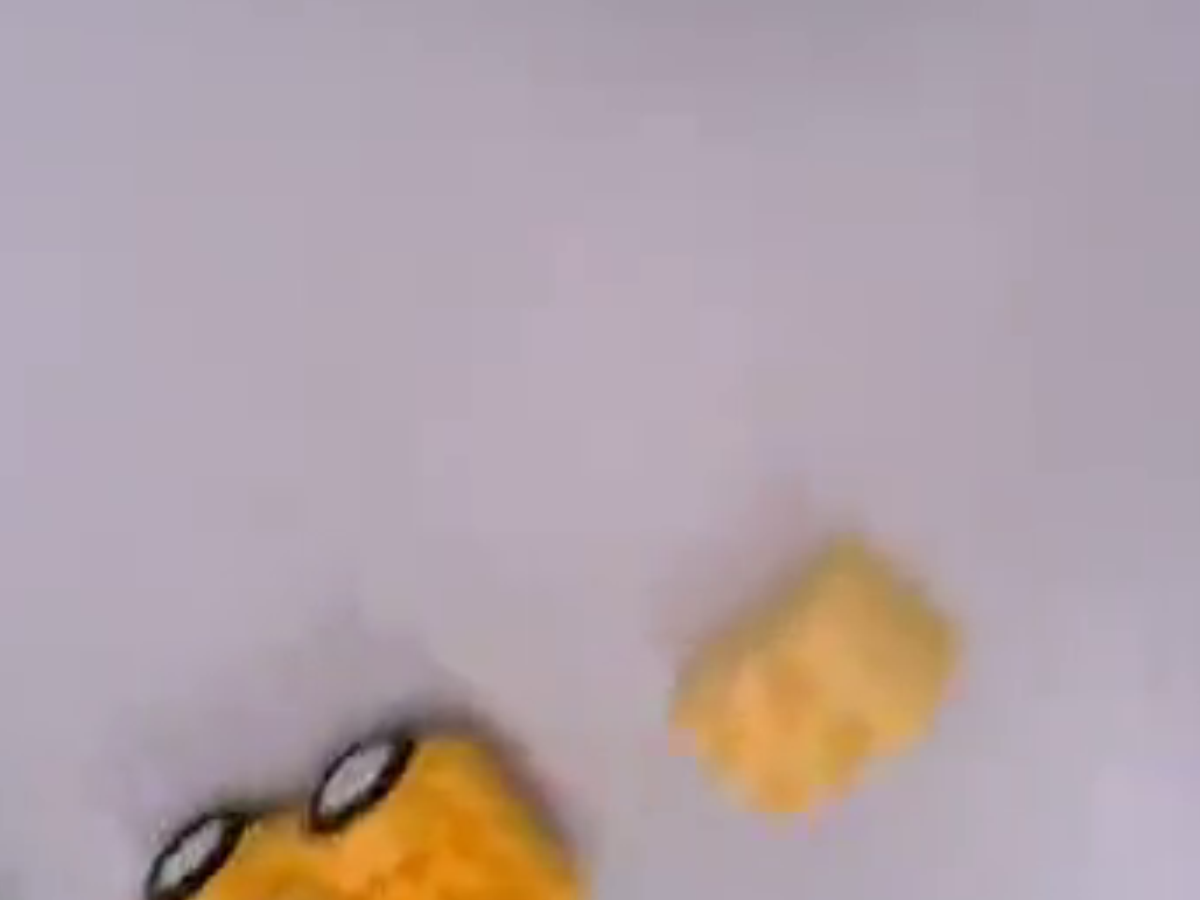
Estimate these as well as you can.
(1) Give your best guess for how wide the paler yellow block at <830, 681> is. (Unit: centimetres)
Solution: 3.6
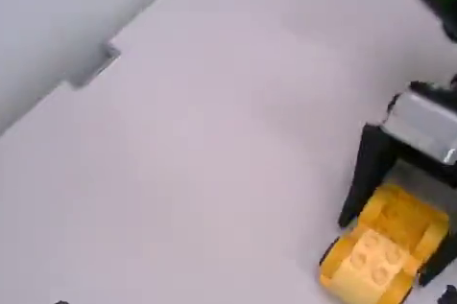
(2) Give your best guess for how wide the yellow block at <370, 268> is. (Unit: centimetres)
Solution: 4.9
